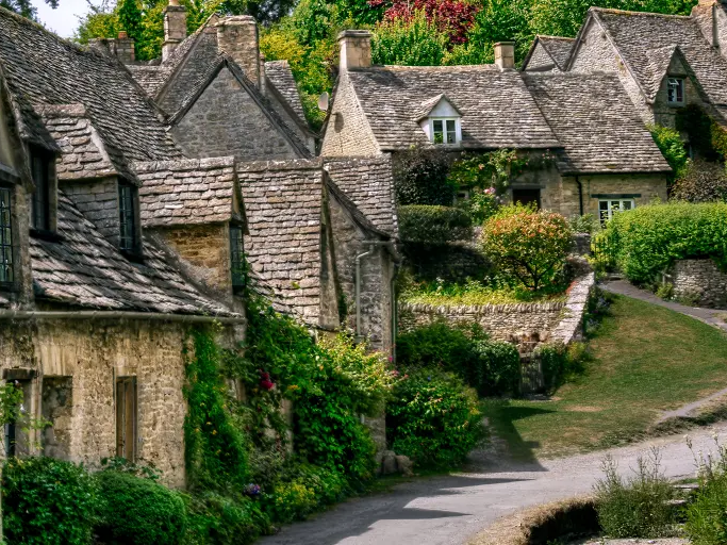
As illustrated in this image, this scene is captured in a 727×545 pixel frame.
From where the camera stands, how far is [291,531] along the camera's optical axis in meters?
18.6

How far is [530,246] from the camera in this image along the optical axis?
4203cm

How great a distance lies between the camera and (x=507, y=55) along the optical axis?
56875 mm

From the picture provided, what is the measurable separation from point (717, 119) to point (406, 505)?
127ft

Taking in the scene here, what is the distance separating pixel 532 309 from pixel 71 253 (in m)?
25.7

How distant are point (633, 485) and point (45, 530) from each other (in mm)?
10331

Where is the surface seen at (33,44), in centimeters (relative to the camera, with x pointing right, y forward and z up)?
(-521, 2220, 361)

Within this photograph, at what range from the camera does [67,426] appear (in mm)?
14471

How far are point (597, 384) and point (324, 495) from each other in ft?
51.3

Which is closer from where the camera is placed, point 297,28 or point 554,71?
point 554,71

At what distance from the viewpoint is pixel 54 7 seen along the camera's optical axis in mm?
34179

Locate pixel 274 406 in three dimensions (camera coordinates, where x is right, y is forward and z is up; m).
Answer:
(-1.37, 21.65, -2.05)

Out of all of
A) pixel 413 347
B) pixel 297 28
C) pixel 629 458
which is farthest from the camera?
pixel 297 28

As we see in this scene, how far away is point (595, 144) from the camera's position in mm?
53533

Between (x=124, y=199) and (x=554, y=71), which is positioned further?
(x=554, y=71)

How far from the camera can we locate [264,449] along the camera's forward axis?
20901 mm

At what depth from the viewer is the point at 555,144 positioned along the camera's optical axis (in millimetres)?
52227

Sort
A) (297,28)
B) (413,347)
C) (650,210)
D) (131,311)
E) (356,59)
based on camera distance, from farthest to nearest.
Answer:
(297,28) → (356,59) → (650,210) → (413,347) → (131,311)

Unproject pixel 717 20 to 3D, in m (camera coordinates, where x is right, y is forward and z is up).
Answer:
(15.09, 60.81, 10.72)

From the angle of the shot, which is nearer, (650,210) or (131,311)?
(131,311)

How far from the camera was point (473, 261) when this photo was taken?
4341 cm

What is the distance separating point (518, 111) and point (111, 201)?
36.6 meters

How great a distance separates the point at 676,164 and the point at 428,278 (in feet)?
50.6
